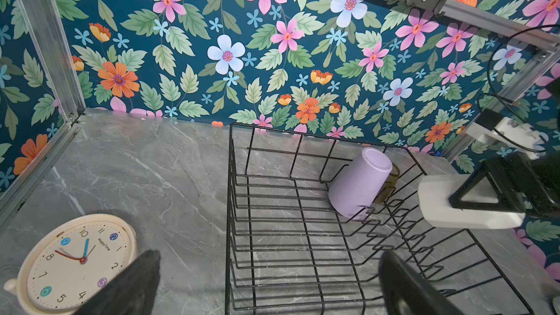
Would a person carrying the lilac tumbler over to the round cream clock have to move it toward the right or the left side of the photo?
Left
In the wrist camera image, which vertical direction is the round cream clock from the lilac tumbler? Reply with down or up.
Down
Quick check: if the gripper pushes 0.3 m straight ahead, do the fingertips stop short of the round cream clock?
No
